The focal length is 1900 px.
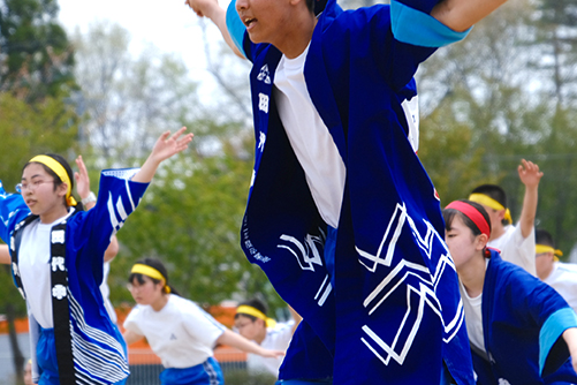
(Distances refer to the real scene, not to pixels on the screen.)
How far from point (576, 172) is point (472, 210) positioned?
201ft

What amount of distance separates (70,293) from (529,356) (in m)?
2.81

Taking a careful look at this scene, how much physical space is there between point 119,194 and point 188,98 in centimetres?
5787

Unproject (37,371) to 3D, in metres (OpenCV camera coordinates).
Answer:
(-1.50, 1.07, 11.41)

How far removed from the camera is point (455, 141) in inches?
1766

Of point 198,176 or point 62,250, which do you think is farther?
point 198,176

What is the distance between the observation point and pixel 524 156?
6495 centimetres

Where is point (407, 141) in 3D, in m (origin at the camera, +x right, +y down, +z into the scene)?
(0.35, -0.15, 5.60)

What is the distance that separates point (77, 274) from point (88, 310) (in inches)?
9.6

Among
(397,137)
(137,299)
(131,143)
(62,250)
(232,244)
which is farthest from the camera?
(131,143)

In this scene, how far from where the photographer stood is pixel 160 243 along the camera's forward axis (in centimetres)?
4254

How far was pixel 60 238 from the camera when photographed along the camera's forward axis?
35.1ft

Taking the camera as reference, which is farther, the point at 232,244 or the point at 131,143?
the point at 131,143

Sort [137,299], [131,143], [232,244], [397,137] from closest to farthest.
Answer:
[397,137] → [137,299] → [232,244] → [131,143]

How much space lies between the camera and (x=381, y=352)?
219 inches

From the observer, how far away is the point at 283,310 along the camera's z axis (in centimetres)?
4377

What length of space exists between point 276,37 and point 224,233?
1439 inches

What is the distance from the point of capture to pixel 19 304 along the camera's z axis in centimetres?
4586

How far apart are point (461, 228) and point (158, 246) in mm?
33150

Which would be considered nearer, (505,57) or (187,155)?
(187,155)

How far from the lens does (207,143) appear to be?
6134 centimetres

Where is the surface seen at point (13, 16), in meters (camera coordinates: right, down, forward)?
(-9.49, -6.05, 65.52)

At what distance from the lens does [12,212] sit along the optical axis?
11.6m
